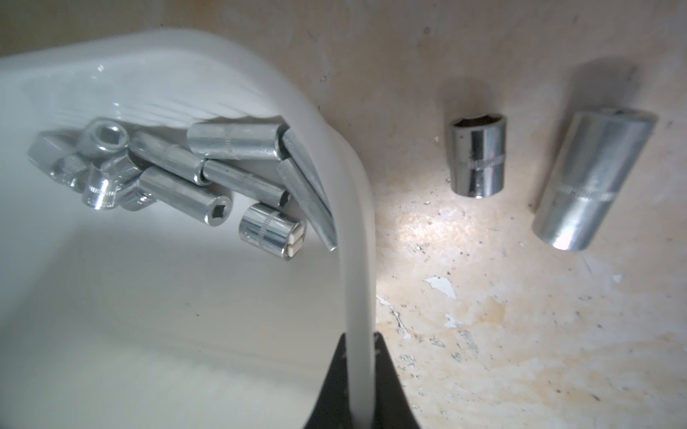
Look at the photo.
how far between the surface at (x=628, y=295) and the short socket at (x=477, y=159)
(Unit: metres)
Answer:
Around 0.108 m.
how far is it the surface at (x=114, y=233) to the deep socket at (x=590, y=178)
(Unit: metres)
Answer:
Roughly 0.251 m.
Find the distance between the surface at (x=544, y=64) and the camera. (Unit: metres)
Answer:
0.085 m or so.
